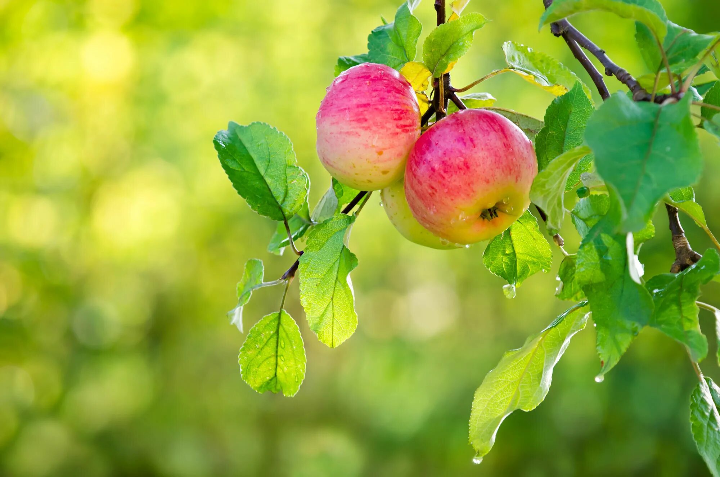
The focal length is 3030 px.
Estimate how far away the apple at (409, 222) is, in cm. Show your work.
Edges: (393, 183), (449, 249)
Real size ≈ 4.5 cm
Apparent size = sqrt((449 - 393)^2 + (249 - 183)^2) = 87 px
Distance from the camera = focal length * real size / apparent size = 3030 * 4.5 / 87 = 156.7 cm
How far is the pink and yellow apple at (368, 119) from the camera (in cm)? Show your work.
Edges: (368, 63), (368, 191)
Real size ≈ 6.5 cm
Apparent size = 191 - 63 = 128 px
Distance from the camera = focal length * real size / apparent size = 3030 * 6.5 / 128 = 153.9 cm
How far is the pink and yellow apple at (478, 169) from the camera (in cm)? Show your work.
Edges: (470, 109), (470, 244)
Real size ≈ 6.8 cm
Apparent size = 244 - 109 = 135 px
Distance from the camera = focal length * real size / apparent size = 3030 * 6.8 / 135 = 152.6 cm
